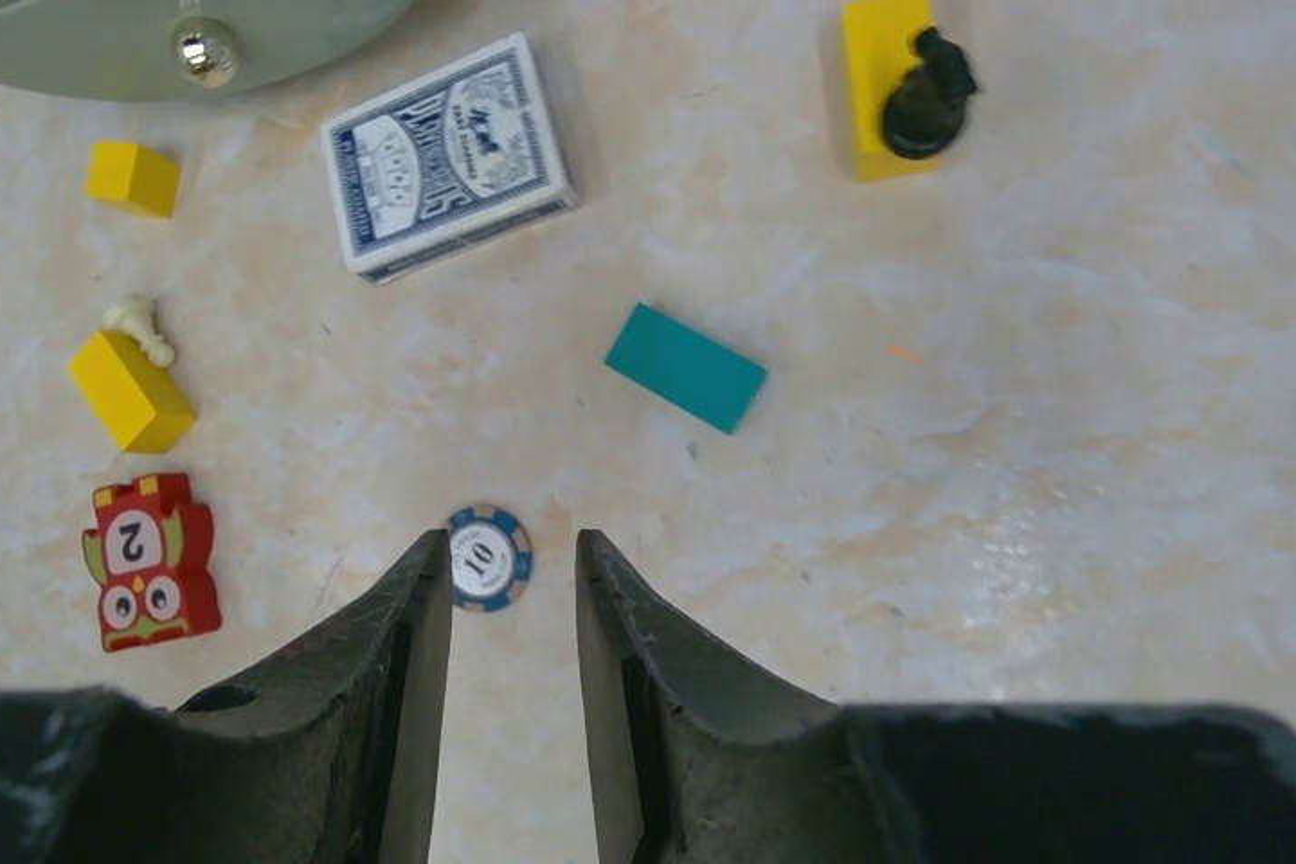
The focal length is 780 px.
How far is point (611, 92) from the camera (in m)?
0.290
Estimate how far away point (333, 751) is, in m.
0.055
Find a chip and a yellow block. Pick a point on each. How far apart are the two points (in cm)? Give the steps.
Chip: at (488, 540), depth ≈ 29.2 cm
Yellow block: at (144, 413), depth ≈ 31.8 cm
Difference across the image ≈ 15.1 cm
Depth difference = 31.8 − 29.2 = 2.6 cm
Total distance = √(difference across the image² + depth difference²) = √(15.1² + 2.6²) = 15.3 cm
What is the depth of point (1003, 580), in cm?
24.0
